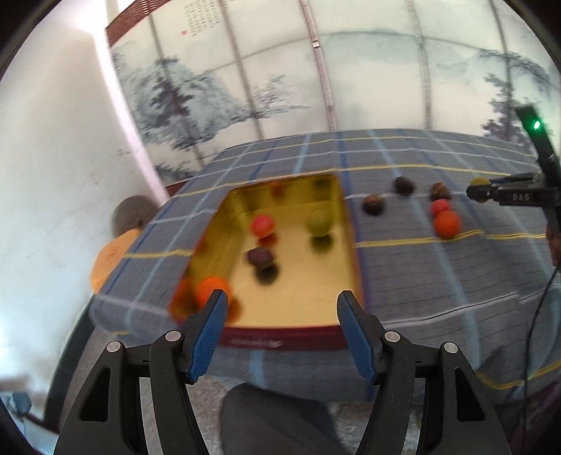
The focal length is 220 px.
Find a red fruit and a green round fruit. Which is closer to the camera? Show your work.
Red fruit: at (263, 225), depth ≈ 28.7 cm
Green round fruit: at (320, 220), depth ≈ 25.9 cm
Compare the depths: 25.9 < 28.7
Answer: green round fruit
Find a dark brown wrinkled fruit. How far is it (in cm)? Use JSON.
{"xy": [372, 204], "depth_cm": 28.1}
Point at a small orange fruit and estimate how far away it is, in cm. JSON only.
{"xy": [447, 223], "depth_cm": 20.9}
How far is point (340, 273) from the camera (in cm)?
22.9
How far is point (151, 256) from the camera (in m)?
0.34
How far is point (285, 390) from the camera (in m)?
0.16
